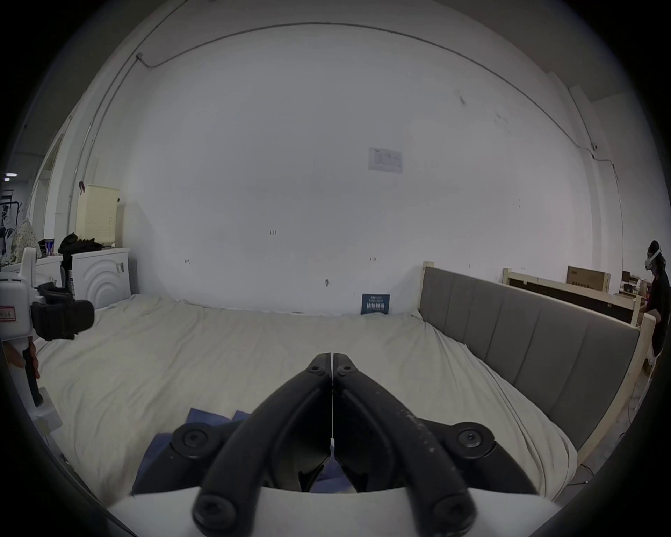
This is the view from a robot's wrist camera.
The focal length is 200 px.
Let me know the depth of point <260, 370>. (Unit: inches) Roughly 21.0 in from the viewpoint.
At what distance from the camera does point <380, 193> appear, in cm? It's roughly 114.2 cm from the lens.
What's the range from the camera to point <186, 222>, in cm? About 108.1 cm from the camera.
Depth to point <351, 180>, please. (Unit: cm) Roughly 112.2 cm.
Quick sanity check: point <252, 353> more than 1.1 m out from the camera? no
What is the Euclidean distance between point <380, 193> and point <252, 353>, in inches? About 42.7 in apart.
